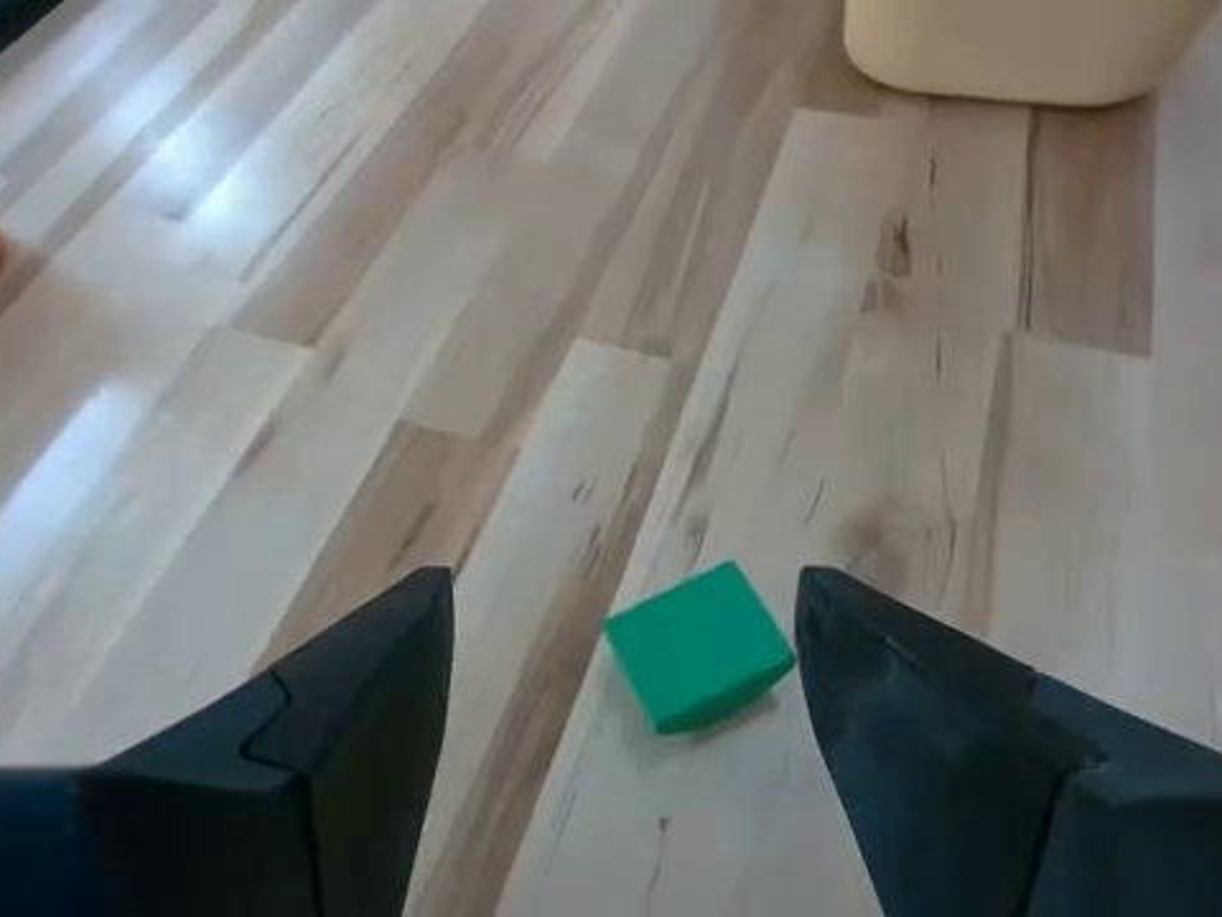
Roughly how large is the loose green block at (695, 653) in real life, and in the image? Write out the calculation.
True size ≈ 3.9 cm
Opposite edges: (629, 686), (772, 615)
Size in the image = sqrt((772 - 629)^2 + (686 - 615)^2) = 160 px
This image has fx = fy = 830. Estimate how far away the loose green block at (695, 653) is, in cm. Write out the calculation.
Distance = focal length * true size / size in the image = 830 * 3.9 / 160 = 20.2 cm
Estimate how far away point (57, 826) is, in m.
0.035
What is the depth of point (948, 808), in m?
0.073
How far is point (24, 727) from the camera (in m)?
0.225
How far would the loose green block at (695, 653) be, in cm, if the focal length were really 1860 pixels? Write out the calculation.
Distance = focal length * true size / size in the image = 1860 * 3.9 / 160 = 45.3 cm
